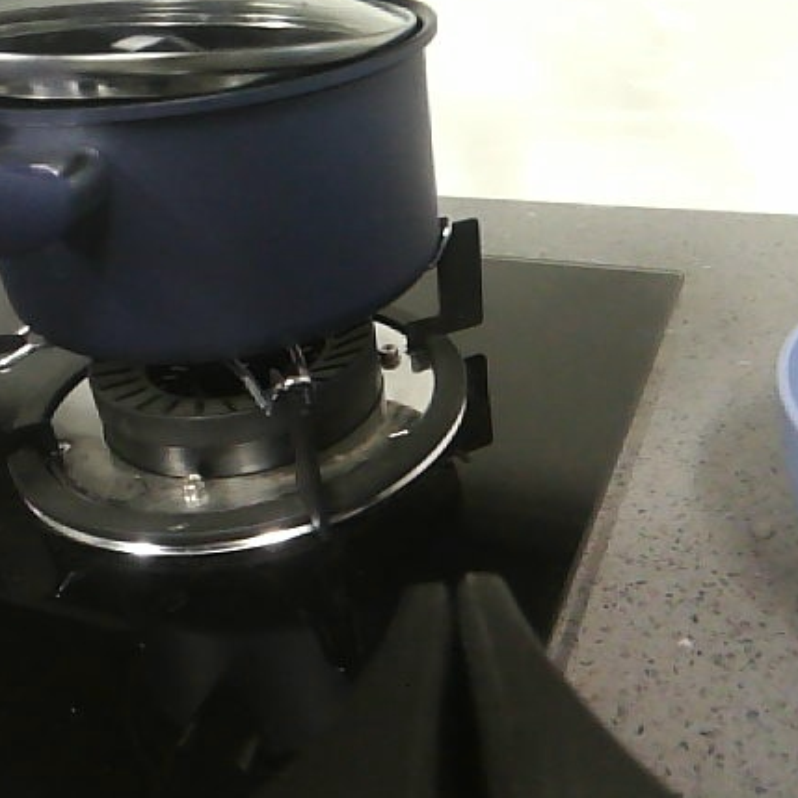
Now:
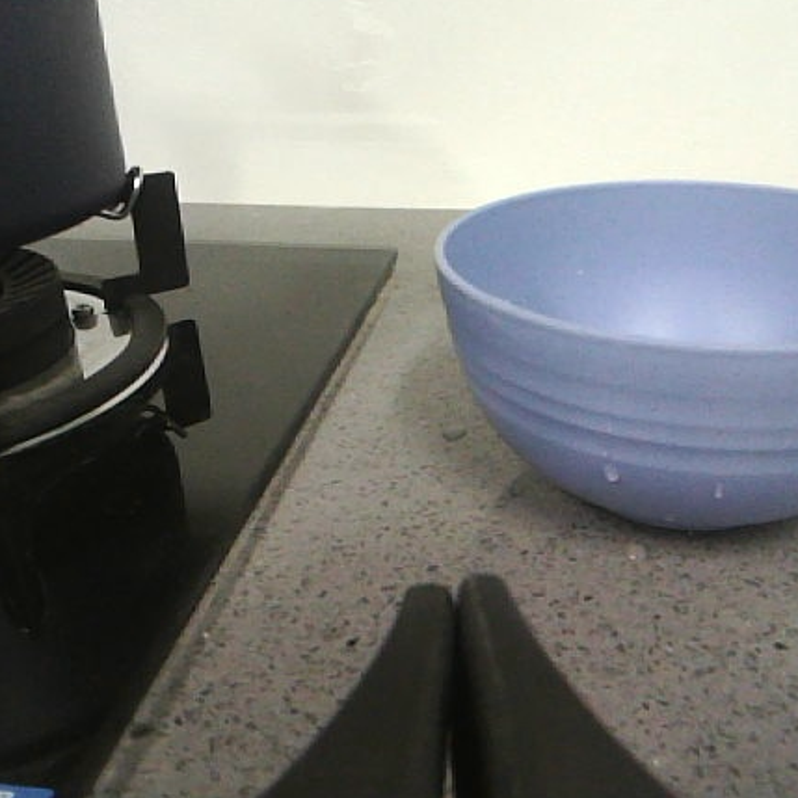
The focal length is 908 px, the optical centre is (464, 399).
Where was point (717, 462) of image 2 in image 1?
out of view
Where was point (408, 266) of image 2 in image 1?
[694, 292]
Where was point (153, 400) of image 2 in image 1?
[456, 460]
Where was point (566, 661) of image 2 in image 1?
out of view
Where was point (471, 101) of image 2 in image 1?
[771, 97]
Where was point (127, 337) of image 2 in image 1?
[429, 384]
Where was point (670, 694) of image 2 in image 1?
out of view
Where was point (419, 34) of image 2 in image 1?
[720, 26]
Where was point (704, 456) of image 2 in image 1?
out of view
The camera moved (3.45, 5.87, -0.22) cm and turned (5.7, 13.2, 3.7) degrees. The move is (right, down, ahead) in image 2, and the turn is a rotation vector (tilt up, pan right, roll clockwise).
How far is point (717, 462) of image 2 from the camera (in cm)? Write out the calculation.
Same point in image 1: out of view, so can't triangulate
Depth ≈ 21.8 cm
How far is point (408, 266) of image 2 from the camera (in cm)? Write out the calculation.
Same point in image 1: (694, 292)
Lens distortion: small
Without the rotation = (694, 292) rotated by (-5.7, -13.2, -3.7) degrees = (475, 378)
Disparity in y = 378 - 266 = 112 px
Pixels from centre = 378 - 399 = -21 px
Depth = (focal length * move down - pixels from centre * move ahead) / disparity = (908 * 5.87 - (-21) * (-0.22)) / 112 = (5329.96 - 4.62) / 112 = 5325.34 / 112 = 47.5 cm
